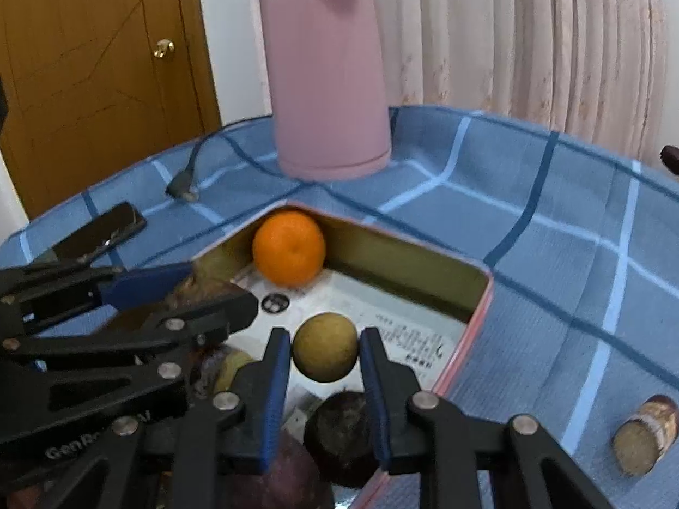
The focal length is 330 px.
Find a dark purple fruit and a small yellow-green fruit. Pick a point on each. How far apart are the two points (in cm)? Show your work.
Dark purple fruit: pixel (341, 436), depth: about 11.5 cm
Small yellow-green fruit: pixel (324, 354), depth: about 11.5 cm
Offset across the image: about 3.6 cm
Depth offset = 11.5 - 11.5 = 0.0 cm
Total distance = sqrt(offset across the image^2 + depth offset^2) = sqrt(3.6^2 + 0.0^2) = 3.6 cm
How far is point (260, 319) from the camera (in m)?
0.203
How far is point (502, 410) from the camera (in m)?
0.136
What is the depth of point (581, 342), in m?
0.154
